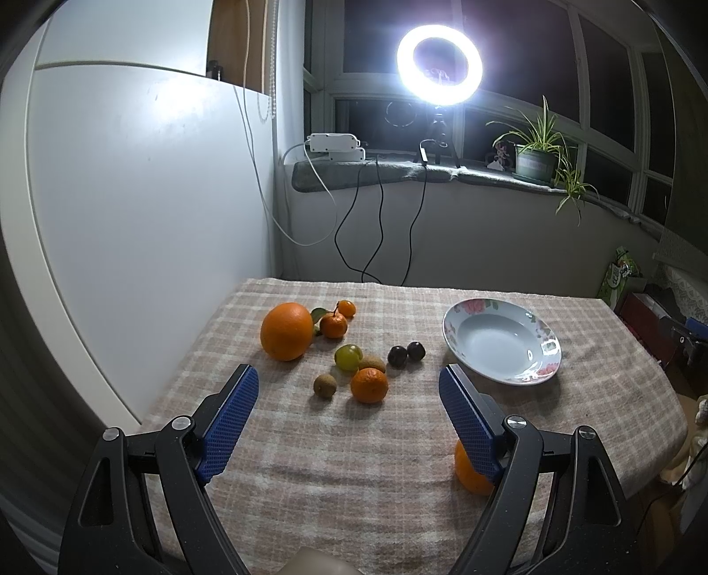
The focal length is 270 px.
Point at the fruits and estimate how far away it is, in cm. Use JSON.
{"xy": [345, 349], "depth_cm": 32.1}
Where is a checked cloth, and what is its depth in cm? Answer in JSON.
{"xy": [354, 464], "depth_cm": 21.4}
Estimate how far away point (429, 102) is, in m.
0.652
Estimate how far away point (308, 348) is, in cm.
35.4
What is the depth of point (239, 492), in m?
0.180
